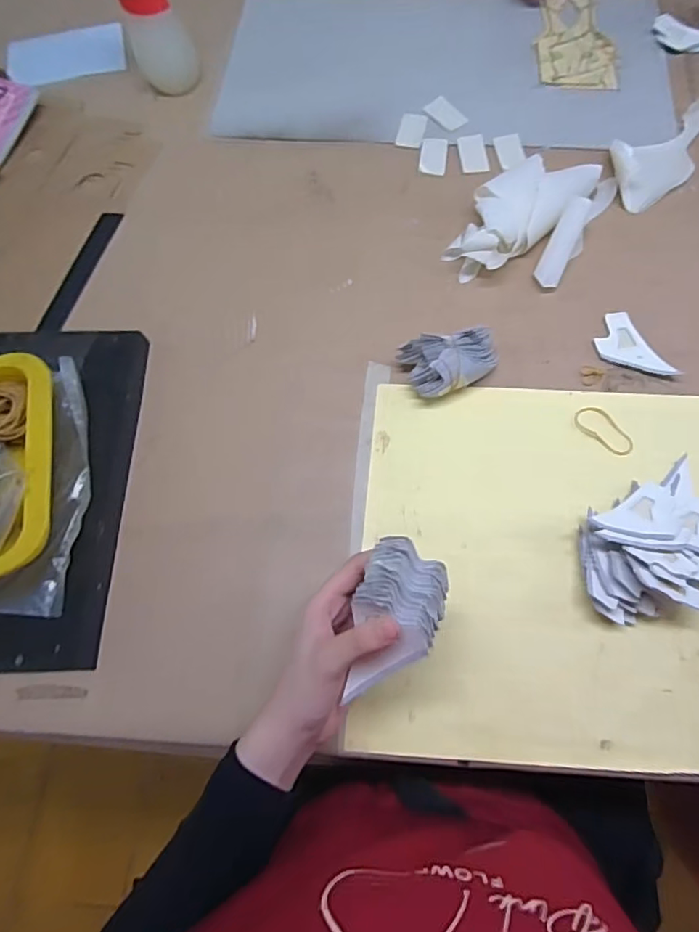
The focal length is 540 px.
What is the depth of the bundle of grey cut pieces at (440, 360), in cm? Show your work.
Edge pixels: (401, 371), (490, 335)
True size ≈ 9.2 cm
Apparent size = √((490 - 401)² + (371 - 335)²) = 96 px
Distance from the camera = focal length × true size / apparent size = 540 × 9.2 / 96 = 51.8 cm
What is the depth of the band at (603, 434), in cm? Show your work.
Edge pixels: (576, 411), (632, 451)
True size ≈ 6.6 cm
Apparent size = √((632 - 576)² + (451 - 411)²) = 69 px
Distance from the camera = focal length × true size / apparent size = 540 × 6.6 / 69 = 51.7 cm
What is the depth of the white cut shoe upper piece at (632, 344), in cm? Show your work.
Edge pixels: (610, 313), (671, 380)
True size ≈ 9.0 cm
Apparent size = √((671 - 610)² + (380 - 313)²) = 91 px
Distance from the camera = focal length × true size / apparent size = 540 × 9.0 / 91 = 53.4 cm
